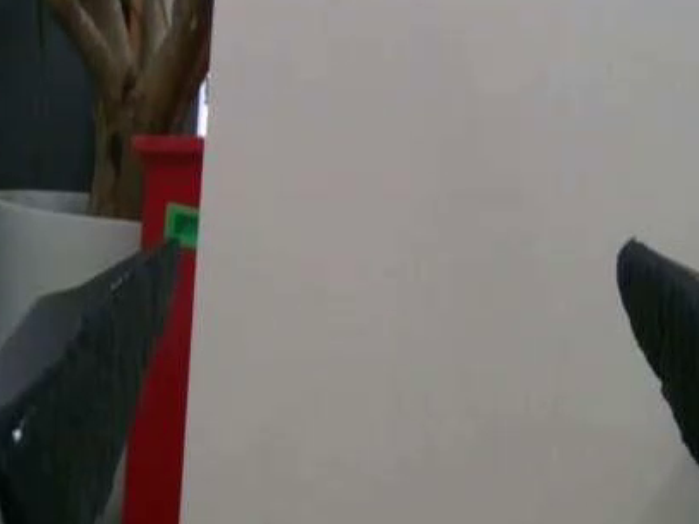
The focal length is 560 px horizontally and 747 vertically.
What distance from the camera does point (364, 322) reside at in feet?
1.64

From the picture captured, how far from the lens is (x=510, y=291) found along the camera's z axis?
0.46 metres

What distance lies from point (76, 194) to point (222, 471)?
0.75m

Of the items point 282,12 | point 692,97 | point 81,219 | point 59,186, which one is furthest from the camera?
point 59,186

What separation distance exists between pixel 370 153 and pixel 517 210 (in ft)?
0.43

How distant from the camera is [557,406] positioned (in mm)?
453

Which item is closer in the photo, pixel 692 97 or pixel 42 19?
pixel 692 97

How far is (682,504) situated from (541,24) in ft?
1.00

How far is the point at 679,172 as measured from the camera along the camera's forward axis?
423 mm

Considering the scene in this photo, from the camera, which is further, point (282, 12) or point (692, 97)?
point (282, 12)

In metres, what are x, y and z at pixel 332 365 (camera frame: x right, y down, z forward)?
(-0.014, 0.071, 0.510)

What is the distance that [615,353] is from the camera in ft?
1.44

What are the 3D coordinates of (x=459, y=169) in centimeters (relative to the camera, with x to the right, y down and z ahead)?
(9.5, -5.9, 47.2)

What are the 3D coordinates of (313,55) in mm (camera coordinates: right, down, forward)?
(-32, -141, 507)

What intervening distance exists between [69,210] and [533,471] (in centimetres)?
95.2

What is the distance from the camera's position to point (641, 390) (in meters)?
0.43

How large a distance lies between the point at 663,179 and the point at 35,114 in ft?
3.79

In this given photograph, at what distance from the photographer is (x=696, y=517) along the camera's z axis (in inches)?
16.71

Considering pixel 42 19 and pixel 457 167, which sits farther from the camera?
pixel 42 19

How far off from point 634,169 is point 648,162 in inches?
0.41

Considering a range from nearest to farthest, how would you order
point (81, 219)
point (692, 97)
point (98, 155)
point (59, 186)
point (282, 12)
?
point (692, 97) → point (282, 12) → point (81, 219) → point (98, 155) → point (59, 186)

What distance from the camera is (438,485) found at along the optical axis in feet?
1.58

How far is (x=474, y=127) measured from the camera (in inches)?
18.39
